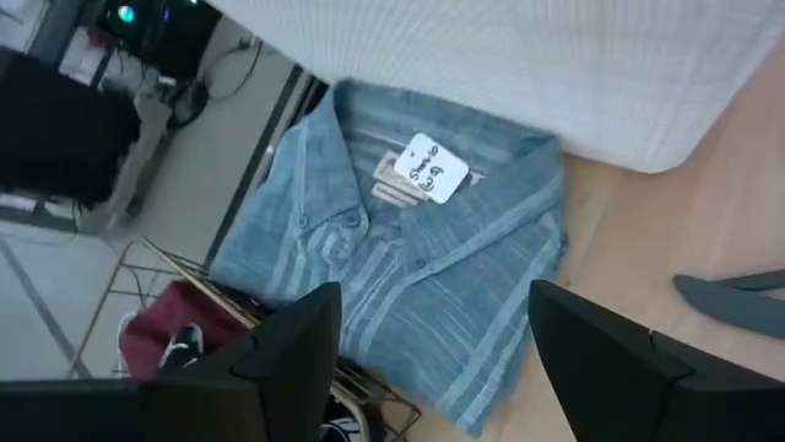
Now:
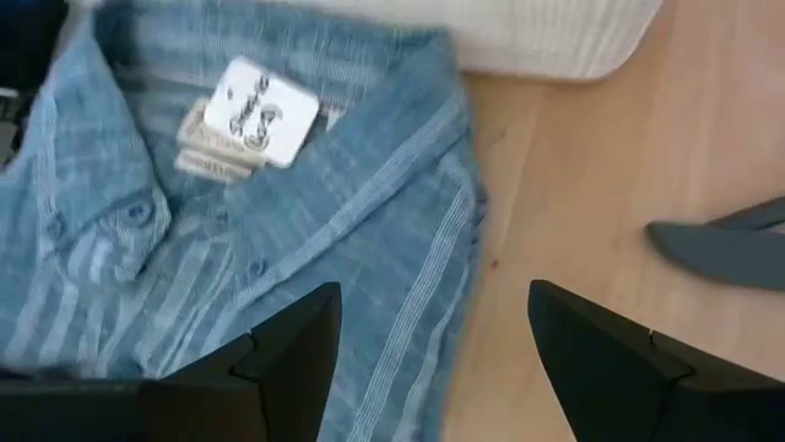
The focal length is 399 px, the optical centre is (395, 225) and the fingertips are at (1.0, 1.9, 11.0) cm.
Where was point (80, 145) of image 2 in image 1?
[319, 174]
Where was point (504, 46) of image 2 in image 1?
[593, 147]
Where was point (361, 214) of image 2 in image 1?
[487, 241]
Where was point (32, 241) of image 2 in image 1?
[284, 225]
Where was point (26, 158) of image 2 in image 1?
[286, 176]
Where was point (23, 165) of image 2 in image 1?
[285, 180]
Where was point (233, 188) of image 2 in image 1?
[406, 211]
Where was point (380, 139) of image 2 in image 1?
[505, 197]
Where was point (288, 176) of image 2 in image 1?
[442, 209]
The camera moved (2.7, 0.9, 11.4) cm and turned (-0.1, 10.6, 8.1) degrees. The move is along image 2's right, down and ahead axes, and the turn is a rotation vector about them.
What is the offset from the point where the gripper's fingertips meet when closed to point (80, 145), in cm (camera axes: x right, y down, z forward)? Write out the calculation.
In image 1: (319, 174)
Lens distortion: small
Corrected for the turn = (319, 174) rotated by (0.1, -10.6, -8.1) degrees = (232, 188)
Parallax in x = 232 - 80 = 152 px
Pixels from centre = 232 - 395 = -163 px
Depth = (focal length * move right - pixels from centre * move ahead) / parallax = (399 * 2.7 - (-163) * 11.4) / 152 = (1077.3 - (-1858.2)) / 152 = 2935.5 / 152 = 19.3 cm
Right of the camera ≈ -15.5 cm
Down from the camera ≈ -3.9 cm
From the fingertips = (right, down, depth) - fingertips = (-15.5, -3.9, 19.3) - (1.0, 1.9, 11.0) = (-16.5, -5.8, 8.3) cm
Between the fingers? no
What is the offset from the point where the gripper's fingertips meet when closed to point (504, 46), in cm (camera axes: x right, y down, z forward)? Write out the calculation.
In image 1: (593, 147)
Lens distortion: small
Corrected for the turn = (593, 147) rotated by (0.1, -10.6, -8.1) degrees = (496, 131)
Parallax in y = 131 - 46 = 85 px
Pixels from centre = 131 - 225 = -94 px
Depth = (focal length * move down - pixels from centre * move ahead) / parallax = (399 * 0.9 - (-94) * 11.4) / 85 = (359.1 - (-1071.6)) / 85 = 1430.7 / 85 = 16.8 cm
Right of the camera = (x - centre x) * depth / focal length = (504 - 395) * 16.8 / 399 = 4.6 cm
Down from the camera = (y - centre y) * depth / focal length = (46 - 225) * 16.8 / 399 = -7.5 cm
From the fingertips = (right, down, depth) - fingertips = (4.6, -7.5, 16.8) - (1.0, 1.9, 11.0) = (3.6, -9.4, 5.8) cm
Between the fingers? no
